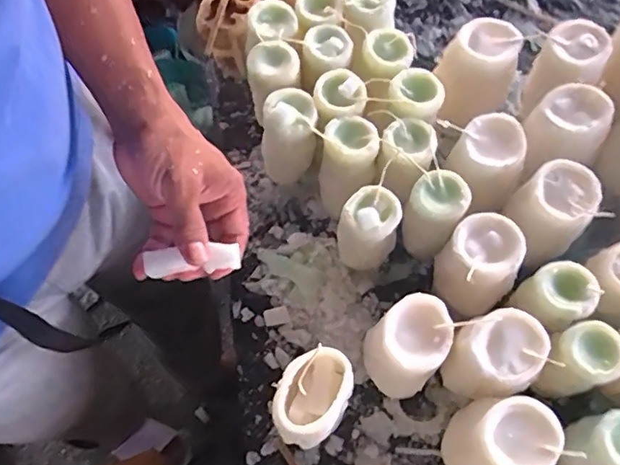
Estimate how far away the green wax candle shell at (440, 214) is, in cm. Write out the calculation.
Edges: (458, 174), (406, 250)
True span ≈ 9.0 cm
Span in pixels = √((458 - 406)² + (250 - 174)²) = 92 px
Focal length ≈ 550 px
Depth = focal length · true span / span in pixels = 550 · 9.0 / 92 = 53.8 cm
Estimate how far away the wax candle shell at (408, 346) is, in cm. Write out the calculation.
Edges: (446, 305), (373, 382)
True span ≈ 9.2 cm
Span in pixels = √((446 - 373)² + (382 - 305)²) = 106 px
Depth = focal length · true span / span in pixels = 550 · 9.2 / 106 = 47.7 cm
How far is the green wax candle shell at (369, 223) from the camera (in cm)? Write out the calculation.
Edges: (367, 185), (367, 271)
True span ≈ 8.2 cm
Span in pixels = 271 - 185 = 86 px
Depth = focal length · true span / span in pixels = 550 · 8.2 / 86 = 52.4 cm
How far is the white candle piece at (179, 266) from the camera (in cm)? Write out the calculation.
Edges: (142, 268), (242, 253)
True span ≈ 7.7 cm
Span in pixels = √((242 - 142)² + (268 - 253)²) = 101 px
Depth = focal length · true span / span in pixels = 550 · 7.7 / 101 = 41.9 cm
